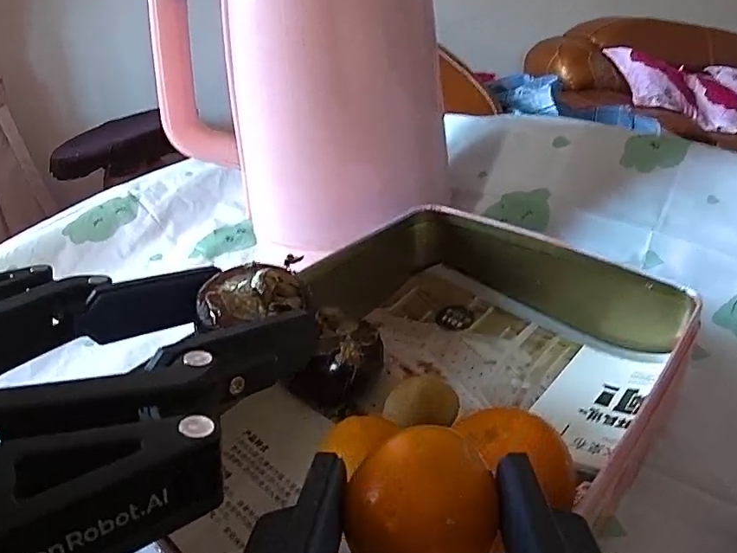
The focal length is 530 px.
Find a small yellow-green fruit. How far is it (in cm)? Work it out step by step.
Position in the image: (422, 399)
Edges: (384, 402), (459, 399)
Apparent size = √((459 − 384)² + (402 − 399)²) = 75 px
True size ≈ 2.7 cm
Distance = focal length × true size ÷ apparent size = 530 × 2.7 ÷ 75 = 19.1 cm
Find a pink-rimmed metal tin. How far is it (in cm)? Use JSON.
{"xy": [593, 289], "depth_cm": 23.1}
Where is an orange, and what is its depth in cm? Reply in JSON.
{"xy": [419, 518], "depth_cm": 10.3}
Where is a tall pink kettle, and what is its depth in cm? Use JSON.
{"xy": [323, 73], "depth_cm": 26.3}
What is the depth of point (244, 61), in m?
0.272
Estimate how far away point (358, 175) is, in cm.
29.6
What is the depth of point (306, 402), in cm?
21.7
